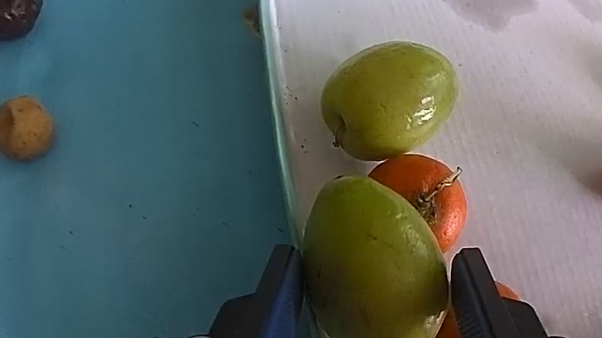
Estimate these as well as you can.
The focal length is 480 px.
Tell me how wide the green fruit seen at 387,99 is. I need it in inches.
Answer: About 1.9 in.
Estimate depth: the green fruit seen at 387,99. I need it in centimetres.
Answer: About 15.1 cm.
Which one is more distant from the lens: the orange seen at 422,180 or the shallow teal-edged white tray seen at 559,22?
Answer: The shallow teal-edged white tray.
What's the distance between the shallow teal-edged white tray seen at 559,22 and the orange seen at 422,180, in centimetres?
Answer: About 14.7 cm.
